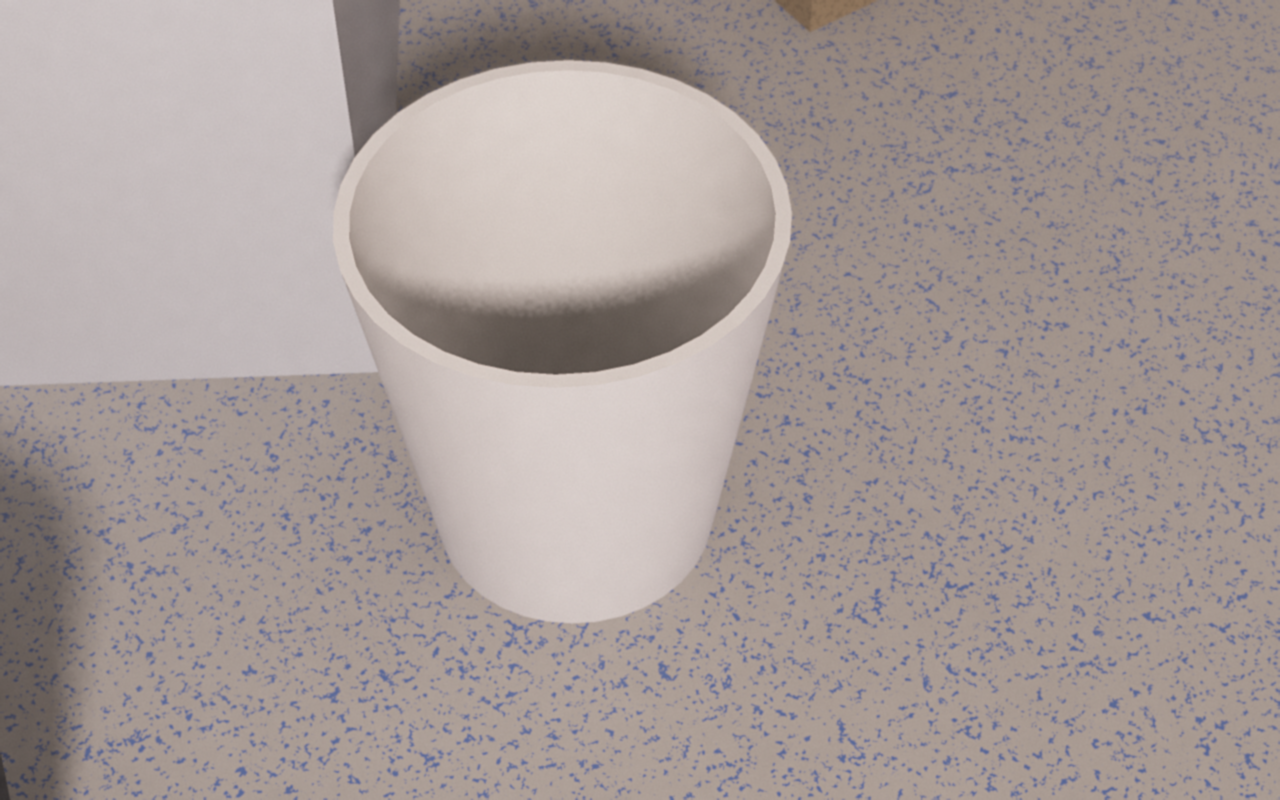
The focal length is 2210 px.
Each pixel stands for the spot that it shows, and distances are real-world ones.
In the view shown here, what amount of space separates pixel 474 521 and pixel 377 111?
123 millimetres

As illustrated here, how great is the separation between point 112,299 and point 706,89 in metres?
0.169

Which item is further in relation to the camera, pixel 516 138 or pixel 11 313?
pixel 11 313

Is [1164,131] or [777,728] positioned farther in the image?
[1164,131]

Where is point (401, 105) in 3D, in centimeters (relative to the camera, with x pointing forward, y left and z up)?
(57.3, 6.2, 7.6)

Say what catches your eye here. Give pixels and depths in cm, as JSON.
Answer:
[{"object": "cup", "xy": [559, 280], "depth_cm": 47.9}]

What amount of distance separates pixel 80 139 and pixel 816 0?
0.212 meters

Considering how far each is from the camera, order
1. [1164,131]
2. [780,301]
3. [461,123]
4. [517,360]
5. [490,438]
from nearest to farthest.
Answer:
1. [490,438]
2. [461,123]
3. [517,360]
4. [780,301]
5. [1164,131]

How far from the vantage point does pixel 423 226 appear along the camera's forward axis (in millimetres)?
451

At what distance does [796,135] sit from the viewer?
22.25 inches

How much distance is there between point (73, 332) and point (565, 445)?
149 millimetres

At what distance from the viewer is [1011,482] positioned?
49.3 centimetres

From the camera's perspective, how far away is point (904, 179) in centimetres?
55.5

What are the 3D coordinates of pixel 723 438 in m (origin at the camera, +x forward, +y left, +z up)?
(0.436, -0.016, -0.008)

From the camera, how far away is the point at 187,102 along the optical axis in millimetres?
448

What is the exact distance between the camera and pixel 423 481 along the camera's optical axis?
45.1 centimetres

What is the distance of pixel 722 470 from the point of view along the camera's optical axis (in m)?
0.453

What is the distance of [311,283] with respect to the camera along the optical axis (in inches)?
19.32
